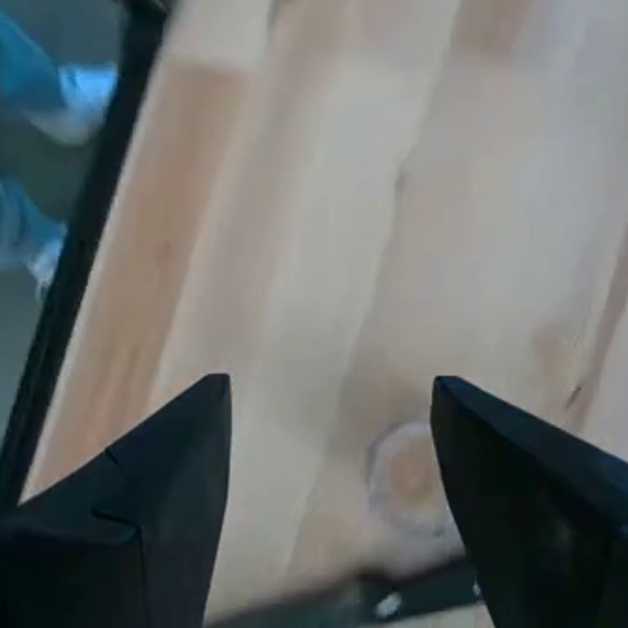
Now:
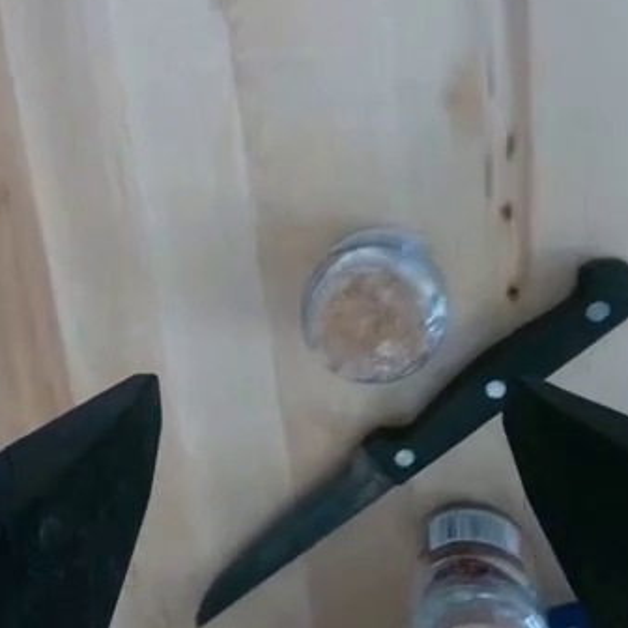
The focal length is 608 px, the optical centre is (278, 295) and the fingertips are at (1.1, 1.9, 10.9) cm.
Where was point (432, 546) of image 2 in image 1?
out of view
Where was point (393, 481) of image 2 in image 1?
[369, 621]
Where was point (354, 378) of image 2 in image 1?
[385, 517]
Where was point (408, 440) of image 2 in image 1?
[396, 591]
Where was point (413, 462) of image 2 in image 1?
[393, 613]
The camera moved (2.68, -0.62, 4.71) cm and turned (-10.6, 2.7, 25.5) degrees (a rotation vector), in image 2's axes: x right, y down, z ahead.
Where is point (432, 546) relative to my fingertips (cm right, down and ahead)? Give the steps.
In image 1: out of view, so can't triangulate
Estimated depth ≈ 20.6 cm
Right of the camera = (x − centre x) × depth / focal length = (432 − 278) × 20.6 / 608 = 5.2 cm
Down from the camera = (y − centre y) × depth / focal length = (546 − 295) × 20.6 / 608 = 8.5 cm
Offset = (right, down, depth) − fingertips = (5.2, 8.5, 20.6) − (1.1, 1.9, 10.9) = (4.1, 6.6, 9.7) cm
Between the fingers? no
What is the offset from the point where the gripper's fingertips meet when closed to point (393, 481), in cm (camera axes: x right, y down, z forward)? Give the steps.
In image 1: (369, 621)
Lens distortion: small
Corrected for the turn = (369, 621) rotated by (10.6, -2.7, -25.5) degrees = (433, 431)
Parallax in y = 431 − 481 = -50 px
Pixels from centre = 431 − 295 = 136 px
Depth = (focal length × move down − pixels from centre × move ahead) / parallax = (608 × (-0.62) − 136 × 4.71) / (-50) = (-376.96 − 640.56) / (-50) = -1017.52 / (-50) = 20.4 cm
Right of the camera = (x − centre x) × depth / focal length = (393 − 278) × 20.4 / 608 = 3.9 cm
Down from the camera = (y − centre y) × depth / focal length = (481 − 295) × 20.4 / 608 = 6.2 cm
Offset = (right, down, depth) − fingertips = (3.9, 6.2, 20.4) − (1.1, 1.9, 10.9) = (2.8, 4.3, 9.5) cm
Between the fingers? no
